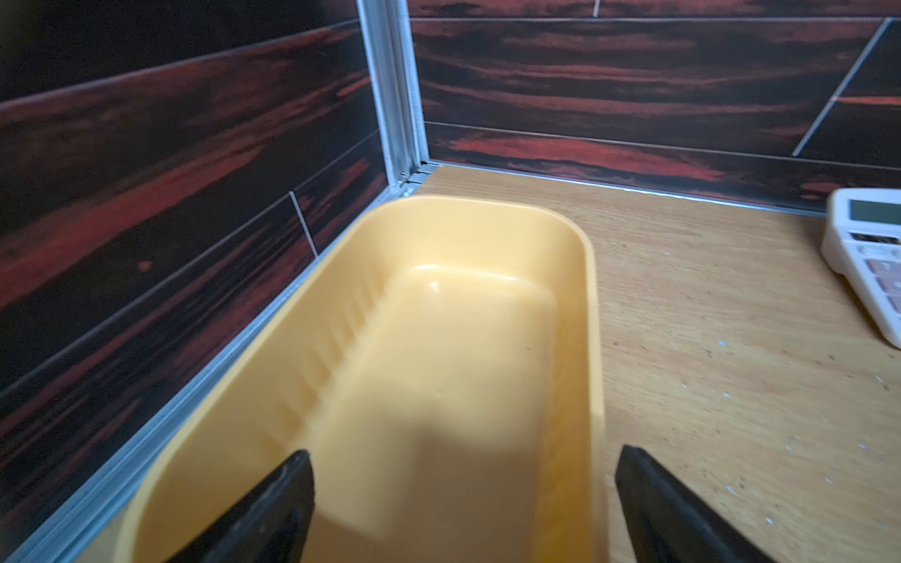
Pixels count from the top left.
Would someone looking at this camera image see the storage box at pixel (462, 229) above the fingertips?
Yep
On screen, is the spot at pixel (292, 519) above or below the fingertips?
Below
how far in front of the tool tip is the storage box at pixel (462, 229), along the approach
Approximately 185mm
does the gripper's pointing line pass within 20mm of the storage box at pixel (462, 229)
Yep
